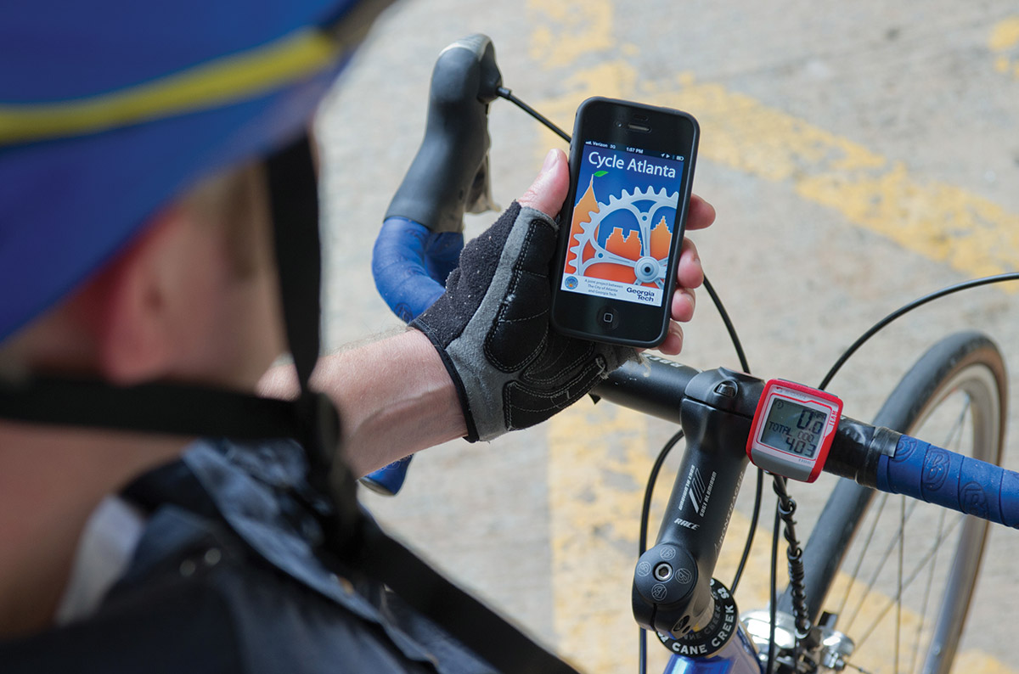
is the camera less than 48 centimetres away from the bicycle stem
No

I need to know: is the surface at (210,11) nearer the camera than the fingerless cycling glove is?
Yes

Estimate depth: the smartphone.
66.5 centimetres

Camera distance of the bike computer?
63.9 centimetres

Depth to the surface at (313,14), please.
43.1 centimetres

how far away is the surface at (187,312) from the camera in this shot
45.1 centimetres

In three-dimensional space, how far apart are the fingerless cycling glove located at (510,330) and the bicycle stem located at (710,491)?
12.0 centimetres

Estimate depth: the surface at (301,192).
46.5 centimetres

